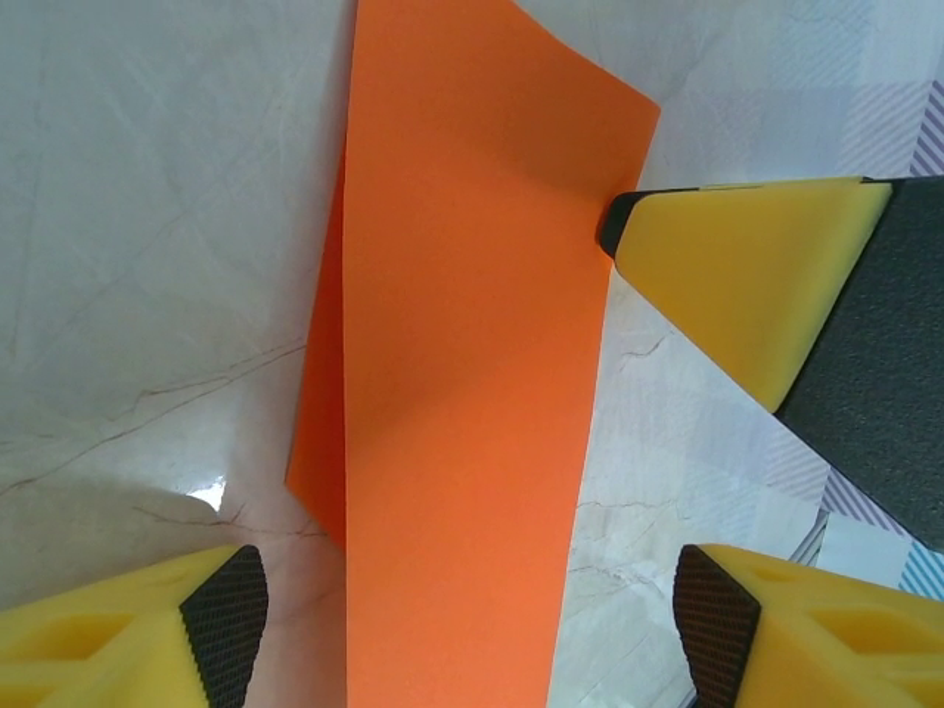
<question>How far in front of the tool tip does the paper at <472, 620> sit along the tool axis, ignoring sideways offset?
(A) 0.07 m
(B) 0.04 m</question>
<answer>B</answer>
<question>The paper at <472, 620>: how far above or below the gripper axis, as the wrist camera sees it?
(A) down 0.06 m
(B) up 0.06 m</question>
<answer>A</answer>
